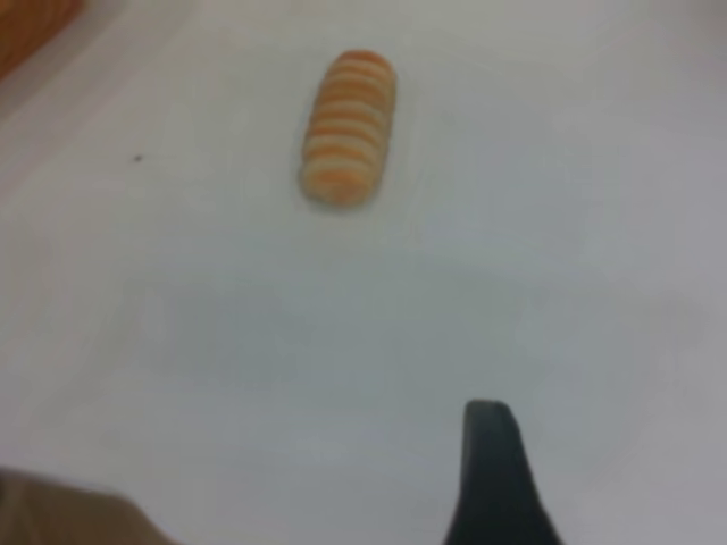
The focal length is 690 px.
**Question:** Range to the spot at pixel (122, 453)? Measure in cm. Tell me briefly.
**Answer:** Looks like 42.7 cm.

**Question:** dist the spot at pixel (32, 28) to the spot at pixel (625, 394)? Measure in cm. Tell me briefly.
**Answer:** ~50.5 cm

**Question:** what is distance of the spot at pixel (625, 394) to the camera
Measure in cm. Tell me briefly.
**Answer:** 46.4 cm.

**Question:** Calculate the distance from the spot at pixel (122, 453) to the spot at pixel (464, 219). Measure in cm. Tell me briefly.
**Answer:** approx 29.3 cm

